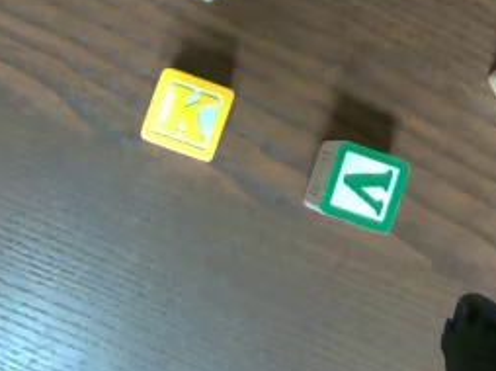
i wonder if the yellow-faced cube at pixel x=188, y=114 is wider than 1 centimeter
Yes.
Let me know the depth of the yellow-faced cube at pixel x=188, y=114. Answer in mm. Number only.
251
